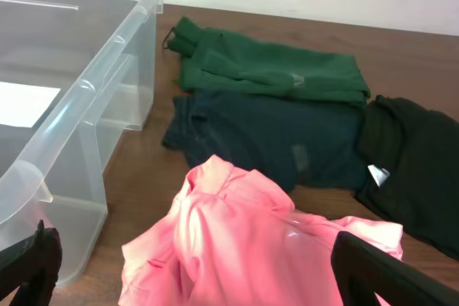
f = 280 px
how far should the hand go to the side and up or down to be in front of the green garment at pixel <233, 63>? 4.4 centimetres right, 3.0 centimetres up
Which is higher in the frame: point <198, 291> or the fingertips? the fingertips
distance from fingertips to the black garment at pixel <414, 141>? approximately 27.7 centimetres
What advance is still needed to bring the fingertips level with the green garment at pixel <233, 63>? approximately 27.9 centimetres
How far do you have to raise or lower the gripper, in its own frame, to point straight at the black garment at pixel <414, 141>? 3.0 centimetres down
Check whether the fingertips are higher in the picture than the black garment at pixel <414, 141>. no
